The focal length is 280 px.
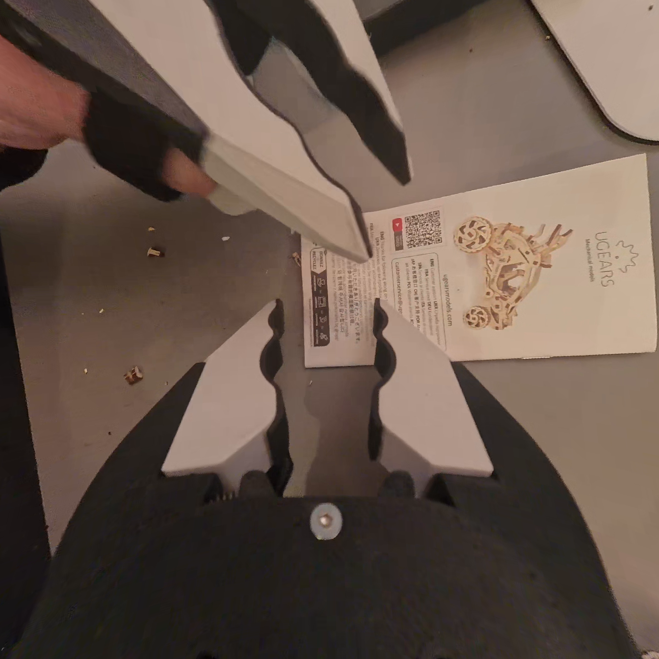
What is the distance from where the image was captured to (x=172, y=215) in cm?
18.8

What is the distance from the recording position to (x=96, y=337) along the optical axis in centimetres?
18.6

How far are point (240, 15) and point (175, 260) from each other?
129mm

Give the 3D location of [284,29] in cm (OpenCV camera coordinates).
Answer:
(-1.6, -10.3, 9.5)

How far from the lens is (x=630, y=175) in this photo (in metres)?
0.141

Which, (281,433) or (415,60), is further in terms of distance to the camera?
(415,60)

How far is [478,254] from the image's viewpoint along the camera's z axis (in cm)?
14.3

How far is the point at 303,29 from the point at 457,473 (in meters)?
0.142

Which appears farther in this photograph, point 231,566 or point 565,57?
point 565,57

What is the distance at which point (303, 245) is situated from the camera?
0.169 m

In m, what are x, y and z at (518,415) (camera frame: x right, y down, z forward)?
(0.093, 0.043, 0.138)

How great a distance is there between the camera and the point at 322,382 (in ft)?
0.515

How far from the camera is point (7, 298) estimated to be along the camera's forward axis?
0.206 m

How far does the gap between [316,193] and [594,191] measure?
15.3 centimetres

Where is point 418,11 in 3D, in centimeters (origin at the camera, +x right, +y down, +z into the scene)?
(5.0, -17.9, 15.6)

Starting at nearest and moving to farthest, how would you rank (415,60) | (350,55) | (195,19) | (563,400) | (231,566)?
(231,566) < (195,19) < (350,55) < (563,400) < (415,60)

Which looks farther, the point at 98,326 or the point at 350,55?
the point at 98,326

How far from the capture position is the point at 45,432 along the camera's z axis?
18.3 centimetres

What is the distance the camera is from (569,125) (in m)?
0.150

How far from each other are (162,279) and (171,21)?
0.473ft

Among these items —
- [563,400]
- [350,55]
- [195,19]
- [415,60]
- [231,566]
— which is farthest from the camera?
[415,60]

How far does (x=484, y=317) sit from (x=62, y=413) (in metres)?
0.266

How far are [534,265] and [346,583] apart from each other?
0.511 ft
